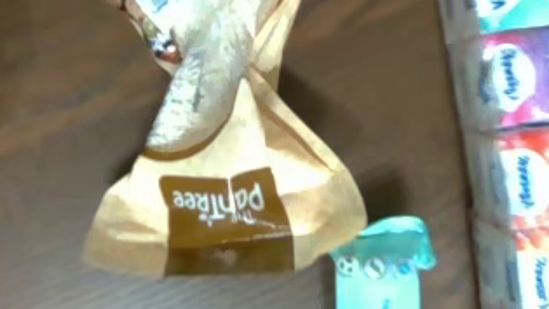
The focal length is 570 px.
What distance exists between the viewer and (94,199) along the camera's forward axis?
341mm

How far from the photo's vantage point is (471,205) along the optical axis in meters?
0.362

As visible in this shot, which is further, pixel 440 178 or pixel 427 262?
pixel 440 178

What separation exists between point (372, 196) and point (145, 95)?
0.153 metres

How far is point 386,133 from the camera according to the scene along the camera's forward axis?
1.162 ft

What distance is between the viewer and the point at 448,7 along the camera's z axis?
0.332 meters

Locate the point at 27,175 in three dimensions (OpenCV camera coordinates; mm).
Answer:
(-147, 12, 337)

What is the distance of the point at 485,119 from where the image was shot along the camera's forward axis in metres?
0.316

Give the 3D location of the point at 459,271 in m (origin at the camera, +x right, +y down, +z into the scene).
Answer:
(0.118, 0.074, 0.364)

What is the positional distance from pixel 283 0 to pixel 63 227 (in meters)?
0.186

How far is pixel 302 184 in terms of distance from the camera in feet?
0.995

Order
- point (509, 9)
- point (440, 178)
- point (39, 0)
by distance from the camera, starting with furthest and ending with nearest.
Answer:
1. point (440, 178)
2. point (39, 0)
3. point (509, 9)

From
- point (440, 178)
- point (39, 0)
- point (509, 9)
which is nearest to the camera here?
point (509, 9)

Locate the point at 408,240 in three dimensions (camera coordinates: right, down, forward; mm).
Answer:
(75, 47, 319)

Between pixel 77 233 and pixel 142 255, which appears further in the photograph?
pixel 77 233

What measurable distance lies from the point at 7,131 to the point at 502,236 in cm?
29.1

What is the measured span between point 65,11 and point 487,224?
27.9cm

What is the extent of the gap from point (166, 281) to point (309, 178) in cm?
11.4

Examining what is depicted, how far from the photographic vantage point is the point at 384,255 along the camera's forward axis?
12.38 inches

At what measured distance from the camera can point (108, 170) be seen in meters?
0.341

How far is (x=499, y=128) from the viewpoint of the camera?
11.95 inches

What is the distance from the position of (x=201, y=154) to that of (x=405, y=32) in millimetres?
154

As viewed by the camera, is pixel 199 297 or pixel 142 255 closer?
pixel 142 255
